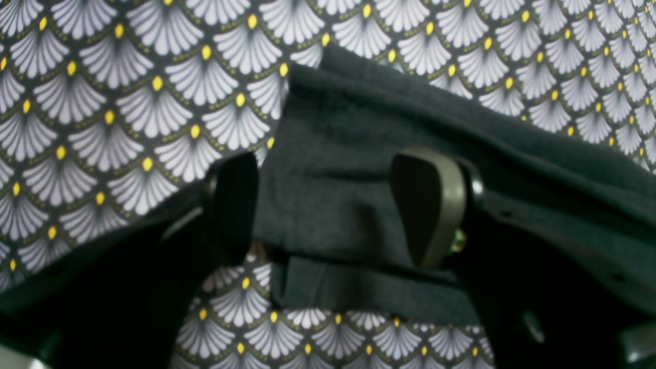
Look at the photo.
### What's the camera's distance to the surface at 301,177?
14.2 cm

### Give me the range from the camera to the surface at 277,69.
14.7 cm

### Is the distance from the camera to the surface at 393,222 smaller than the distance from the camera to the surface at 448,178?
no

### Is the surface at 605,133 or is the surface at 22,92 the farther one from the camera?
the surface at 605,133

